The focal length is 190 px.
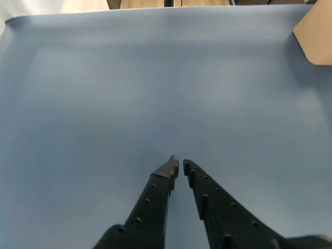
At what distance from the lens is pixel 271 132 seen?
18.4 cm

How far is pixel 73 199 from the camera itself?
0.532 feet

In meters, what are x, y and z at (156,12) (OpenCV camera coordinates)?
(-0.013, -0.153, 0.262)

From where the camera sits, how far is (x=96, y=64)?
226 millimetres

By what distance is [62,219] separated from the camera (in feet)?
0.51

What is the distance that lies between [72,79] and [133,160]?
12.0 centimetres

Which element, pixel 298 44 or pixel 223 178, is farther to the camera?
pixel 298 44

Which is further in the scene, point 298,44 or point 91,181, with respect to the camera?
point 298,44

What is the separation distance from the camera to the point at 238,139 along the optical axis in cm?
18.2

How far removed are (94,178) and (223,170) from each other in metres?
0.11

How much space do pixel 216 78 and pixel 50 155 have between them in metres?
0.18

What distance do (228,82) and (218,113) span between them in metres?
0.04

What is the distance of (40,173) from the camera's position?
0.17 meters

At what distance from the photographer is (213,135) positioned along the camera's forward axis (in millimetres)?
184

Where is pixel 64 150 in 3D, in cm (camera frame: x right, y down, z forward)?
(-9.6, 2.5, 18.1)

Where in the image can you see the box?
(321, 32)

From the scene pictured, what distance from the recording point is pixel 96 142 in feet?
0.60
